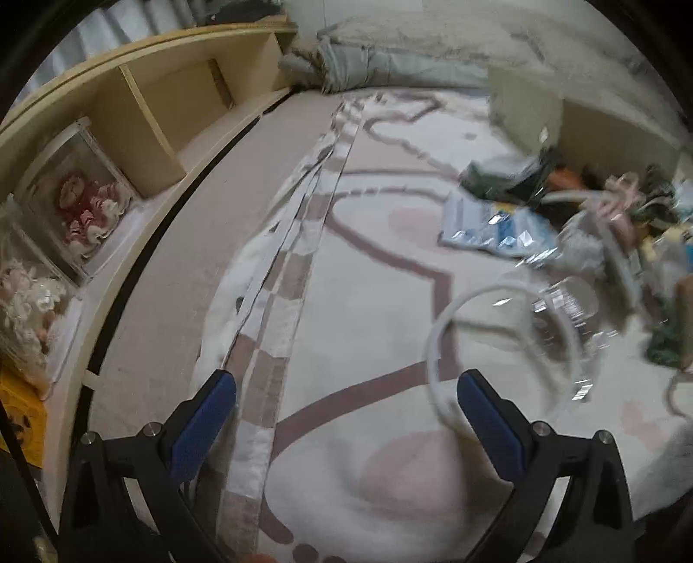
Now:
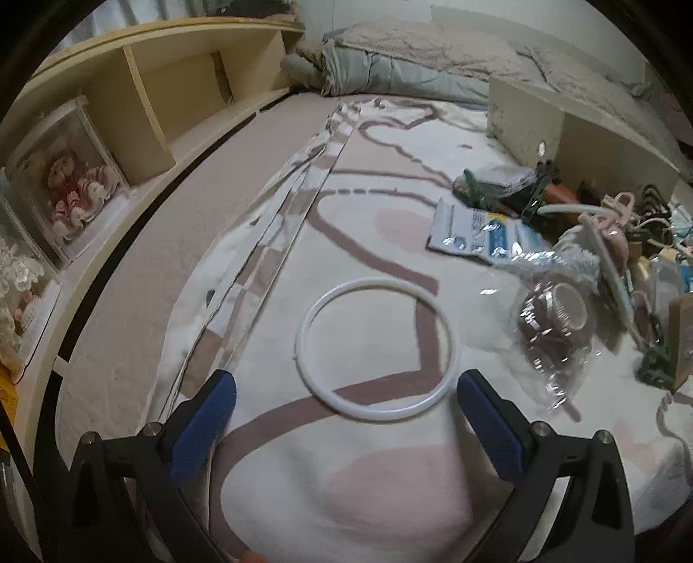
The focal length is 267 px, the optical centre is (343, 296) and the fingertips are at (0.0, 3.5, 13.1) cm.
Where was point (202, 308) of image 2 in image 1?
[233, 314]
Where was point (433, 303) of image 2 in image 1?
[449, 297]
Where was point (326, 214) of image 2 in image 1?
[342, 217]
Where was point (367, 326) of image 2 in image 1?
[389, 322]
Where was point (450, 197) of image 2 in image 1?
[457, 191]
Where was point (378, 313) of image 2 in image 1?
[398, 309]
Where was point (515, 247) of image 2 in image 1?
[523, 236]
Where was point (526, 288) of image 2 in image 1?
[536, 278]
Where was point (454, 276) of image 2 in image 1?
[467, 270]
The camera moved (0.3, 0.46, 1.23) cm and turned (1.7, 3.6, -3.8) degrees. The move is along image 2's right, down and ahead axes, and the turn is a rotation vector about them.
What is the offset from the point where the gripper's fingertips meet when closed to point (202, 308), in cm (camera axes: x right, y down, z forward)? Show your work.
Same point in image 1: (233, 314)
Lens distortion: too large to triangulate
Depth ≈ 13.7 cm
Right of the camera ≈ -8.1 cm
Down from the camera ≈ 0.7 cm
From the fingertips = (right, down, depth) − fingertips = (-8.1, 0.7, 13.7) − (0.0, 3.5, 13.1) = (-8.1, -2.8, 0.6) cm
Between the fingers? no
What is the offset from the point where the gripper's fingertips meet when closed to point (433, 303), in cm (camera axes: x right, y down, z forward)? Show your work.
Same point in image 1: (449, 297)
Lens distortion: small
Without the rotation = (449, 297) rotated by (-1.7, -3.6, 3.8) degrees = (430, 311)
Disparity in y = 311 − 303 = 8 px, too small to triangulate
Depth ≈ 14.3 cm
Right of the camera ≈ 5.0 cm
Down from the camera ≈ 0.4 cm
From the fingertips = (right, down, depth) − fingertips = (5.0, 0.4, 14.3) − (0.0, 3.5, 13.1) = (5.0, -3.1, 1.2) cm
Between the fingers? no
